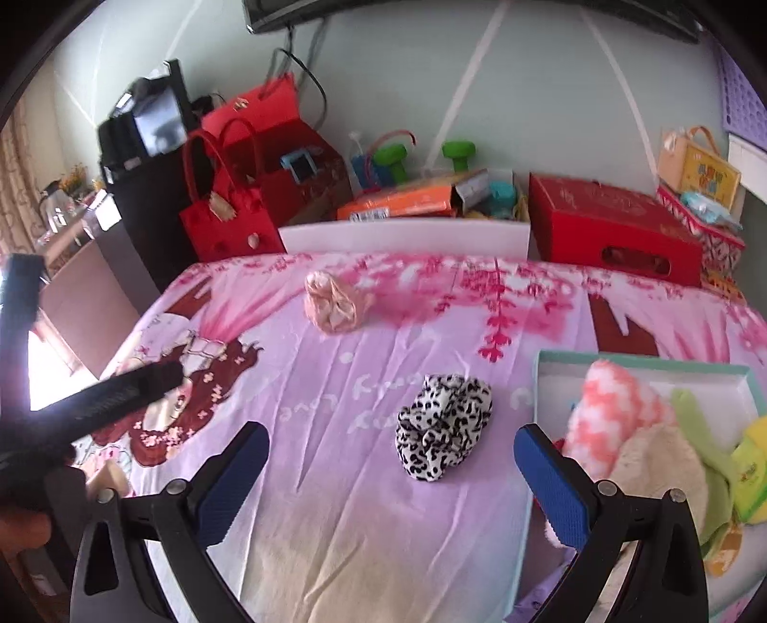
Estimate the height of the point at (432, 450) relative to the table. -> around 27 millimeters
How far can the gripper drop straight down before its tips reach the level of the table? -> around 89 millimeters
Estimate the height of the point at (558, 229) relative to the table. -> around 19 millimeters
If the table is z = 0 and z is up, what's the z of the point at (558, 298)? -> around 0 millimeters
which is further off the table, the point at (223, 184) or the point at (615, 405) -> the point at (223, 184)
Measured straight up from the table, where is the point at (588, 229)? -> around 25 millimeters
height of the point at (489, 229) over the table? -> around 28 millimeters
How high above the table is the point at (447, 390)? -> around 41 millimeters
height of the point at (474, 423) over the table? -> around 25 millimeters
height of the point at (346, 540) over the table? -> around 0 millimeters
